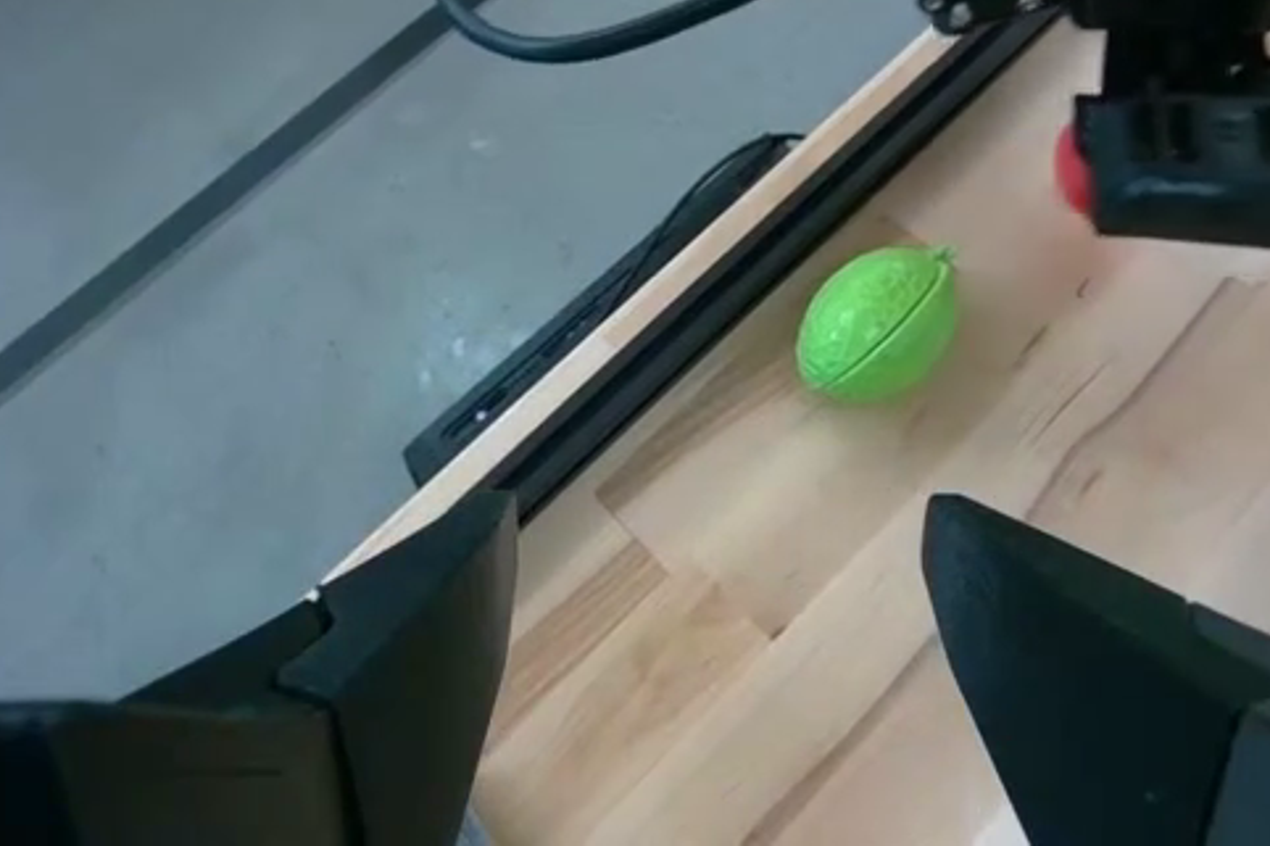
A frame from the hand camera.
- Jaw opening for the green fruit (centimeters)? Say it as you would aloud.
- six centimetres
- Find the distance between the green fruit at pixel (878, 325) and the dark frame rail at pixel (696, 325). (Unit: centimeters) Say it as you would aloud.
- seven centimetres
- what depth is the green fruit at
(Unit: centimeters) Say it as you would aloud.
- thirty centimetres
